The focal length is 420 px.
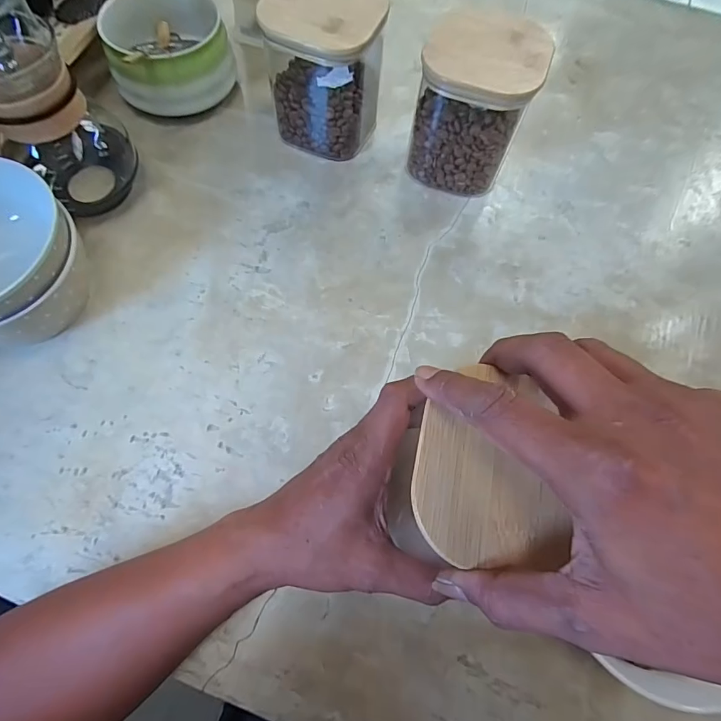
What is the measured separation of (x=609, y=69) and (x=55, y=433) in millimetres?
711

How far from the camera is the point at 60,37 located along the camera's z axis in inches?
16.97

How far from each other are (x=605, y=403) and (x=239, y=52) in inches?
23.51

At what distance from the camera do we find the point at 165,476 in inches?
12.53

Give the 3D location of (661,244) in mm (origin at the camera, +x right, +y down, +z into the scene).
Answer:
(302, -116, 441)

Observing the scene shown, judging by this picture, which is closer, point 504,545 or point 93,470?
point 504,545

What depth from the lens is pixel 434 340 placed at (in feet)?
1.24

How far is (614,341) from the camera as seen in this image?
39.2 centimetres

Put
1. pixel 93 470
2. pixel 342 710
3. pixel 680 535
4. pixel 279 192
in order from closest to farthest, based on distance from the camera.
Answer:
1. pixel 680 535
2. pixel 342 710
3. pixel 93 470
4. pixel 279 192

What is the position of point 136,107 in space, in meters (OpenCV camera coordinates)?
(-0.239, -0.269, 0.456)

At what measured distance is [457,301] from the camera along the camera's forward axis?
396 mm

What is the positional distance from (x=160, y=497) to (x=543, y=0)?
0.74 meters

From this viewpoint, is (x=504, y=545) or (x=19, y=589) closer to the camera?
(x=504, y=545)

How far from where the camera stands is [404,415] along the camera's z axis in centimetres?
23.8

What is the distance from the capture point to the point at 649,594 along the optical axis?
0.14 metres

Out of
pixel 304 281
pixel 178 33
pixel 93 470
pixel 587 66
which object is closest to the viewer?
pixel 93 470

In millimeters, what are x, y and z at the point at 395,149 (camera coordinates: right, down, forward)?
(37, -224, 464)

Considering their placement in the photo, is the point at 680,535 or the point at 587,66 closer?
the point at 680,535

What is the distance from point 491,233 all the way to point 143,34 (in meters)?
0.44

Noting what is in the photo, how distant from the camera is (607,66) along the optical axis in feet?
1.78

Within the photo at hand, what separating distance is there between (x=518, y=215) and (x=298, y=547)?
0.38m

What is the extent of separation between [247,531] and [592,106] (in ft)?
1.89

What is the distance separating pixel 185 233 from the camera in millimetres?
411
